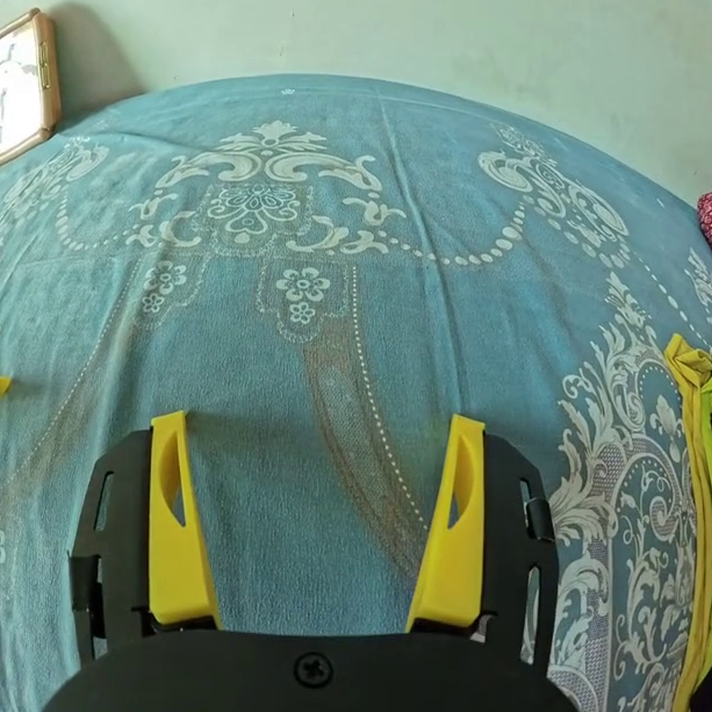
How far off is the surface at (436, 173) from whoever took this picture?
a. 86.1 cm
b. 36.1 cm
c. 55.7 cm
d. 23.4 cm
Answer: b.
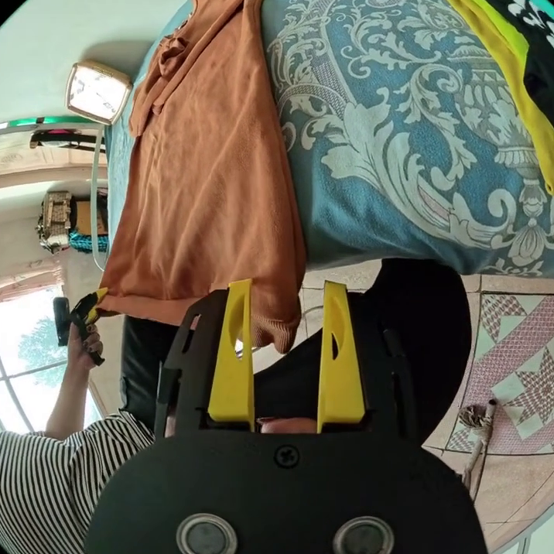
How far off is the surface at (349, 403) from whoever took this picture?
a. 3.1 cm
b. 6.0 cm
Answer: b.
